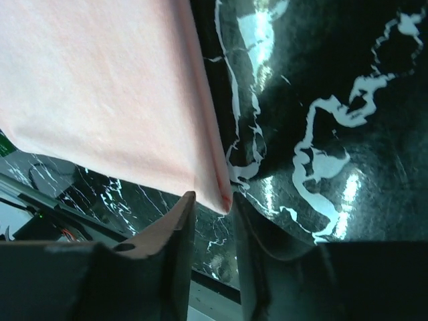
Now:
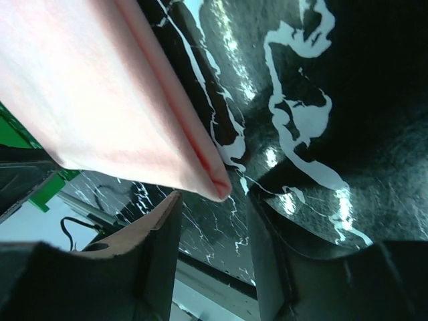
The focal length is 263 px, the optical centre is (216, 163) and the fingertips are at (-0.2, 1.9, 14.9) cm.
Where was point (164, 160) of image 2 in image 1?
[173, 170]
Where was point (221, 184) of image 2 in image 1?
[227, 199]
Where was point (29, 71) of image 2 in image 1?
[24, 53]
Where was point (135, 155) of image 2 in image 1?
[136, 159]
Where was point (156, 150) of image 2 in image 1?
[165, 159]
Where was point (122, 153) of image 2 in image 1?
[120, 154]
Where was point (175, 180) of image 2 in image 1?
[180, 189]
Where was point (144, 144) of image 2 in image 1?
[152, 152]
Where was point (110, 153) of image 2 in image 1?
[103, 151]
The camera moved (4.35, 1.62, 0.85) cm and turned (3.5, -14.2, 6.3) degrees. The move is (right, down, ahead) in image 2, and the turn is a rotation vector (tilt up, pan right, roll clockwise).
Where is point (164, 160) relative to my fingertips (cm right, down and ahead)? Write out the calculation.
Match in image 1: (173, 170)
Lens distortion: small
With the camera's turn undone = (173, 170) rotated by (-3.5, 14.2, -6.3) degrees = (240, 187)
Shift in x = 240 - 164 = 76 px
Pixels from centre = 240 - 216 = 24 px
Depth = (focal length * move right - pixels from centre * move ahead) / shift = (263 * 4.35 - 24 * 0.85) / 76 = (1144.05 - 20.4) / 76 = 1123.65 / 76 = 14.8 cm
Right of the camera = (x - centre x) * depth / focal length = (164 - 216) * 14.8 / 263 = -2.9 cm
Down from the camera = (y - centre y) * depth / focal length = (160 - 163) * 14.8 / 263 = -0.2 cm
Offset = (right, down, depth) - fingertips = (-2.9, -0.2, 14.8) - (-0.2, 1.9, 14.9) = (-2.7, -2.1, -0.1) cm
Between the fingers? maybe
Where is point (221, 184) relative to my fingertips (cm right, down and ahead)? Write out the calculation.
Match in image 1: (227, 199)
Lens distortion: small
With the camera's turn undone = (227, 199) rotated by (-3.5, 14.2, -6.3) degrees = (300, 212)
Shift in x = 300 - 221 = 79 px
Pixels from centre = 300 - 216 = 84 px
Depth = (focal length * move right - pixels from centre * move ahead) / shift = (263 * 4.35 - 84 * 0.85) / 79 = (1144.05 - 71.4) / 79 = 1072.65 / 79 = 13.6 cm
Right of the camera = (x - centre x) * depth / focal length = (221 - 216) * 13.6 / 263 = 0.3 cm
Down from the camera = (y - centre y) * depth / focal length = (184 - 163) * 13.6 / 263 = 1.1 cm
Offset = (right, down, depth) - fingertips = (0.3, 1.1, 13.6) - (-0.2, 1.9, 14.9) = (0.5, -0.8, -1.3) cm
Between the fingers? maybe
